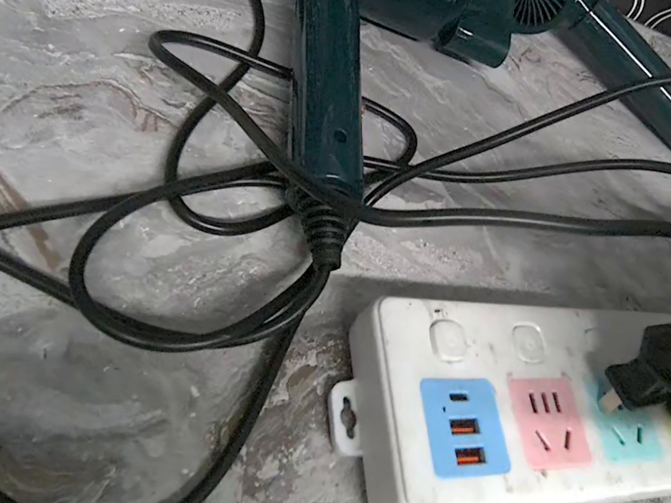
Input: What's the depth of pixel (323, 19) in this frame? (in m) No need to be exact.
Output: 0.28 m
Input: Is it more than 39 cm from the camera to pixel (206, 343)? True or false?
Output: false
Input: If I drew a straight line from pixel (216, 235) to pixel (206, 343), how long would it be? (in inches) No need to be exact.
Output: 2 in
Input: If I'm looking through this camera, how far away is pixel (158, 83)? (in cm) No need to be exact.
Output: 27 cm
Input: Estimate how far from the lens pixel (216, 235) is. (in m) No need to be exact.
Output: 0.25 m
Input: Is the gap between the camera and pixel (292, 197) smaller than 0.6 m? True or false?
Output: true
